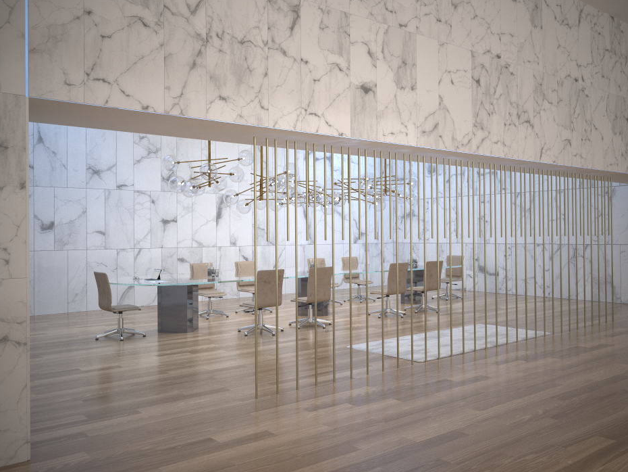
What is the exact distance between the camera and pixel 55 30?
424 cm

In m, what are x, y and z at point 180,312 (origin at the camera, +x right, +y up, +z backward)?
(-2.10, -1.20, -9.44)

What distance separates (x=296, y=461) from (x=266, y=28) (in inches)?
143

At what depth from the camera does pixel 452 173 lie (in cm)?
1616

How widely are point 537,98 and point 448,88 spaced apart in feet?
6.34

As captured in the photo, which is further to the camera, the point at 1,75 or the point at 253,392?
the point at 253,392

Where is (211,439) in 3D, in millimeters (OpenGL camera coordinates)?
(-766, -1525, -4508)

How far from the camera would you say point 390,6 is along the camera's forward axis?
638 centimetres

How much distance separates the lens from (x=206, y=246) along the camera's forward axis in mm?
13972

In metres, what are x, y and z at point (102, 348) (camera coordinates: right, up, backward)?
(-2.88, -1.53, -8.18)

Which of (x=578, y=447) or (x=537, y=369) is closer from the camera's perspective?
(x=578, y=447)

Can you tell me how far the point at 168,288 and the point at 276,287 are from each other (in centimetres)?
415

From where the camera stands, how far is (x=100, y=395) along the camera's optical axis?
5.80m

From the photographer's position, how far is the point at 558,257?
1382 cm

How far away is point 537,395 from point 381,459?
7.36ft

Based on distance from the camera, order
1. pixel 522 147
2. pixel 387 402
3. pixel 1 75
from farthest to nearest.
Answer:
pixel 522 147 → pixel 387 402 → pixel 1 75

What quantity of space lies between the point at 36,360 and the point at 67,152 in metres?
5.76

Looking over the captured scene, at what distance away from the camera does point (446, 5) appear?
6968mm

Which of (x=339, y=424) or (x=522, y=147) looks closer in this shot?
(x=339, y=424)

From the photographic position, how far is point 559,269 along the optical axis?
1381cm

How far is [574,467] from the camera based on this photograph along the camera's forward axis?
3.91 meters

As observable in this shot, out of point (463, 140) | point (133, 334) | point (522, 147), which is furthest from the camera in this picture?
point (133, 334)

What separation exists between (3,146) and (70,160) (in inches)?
336
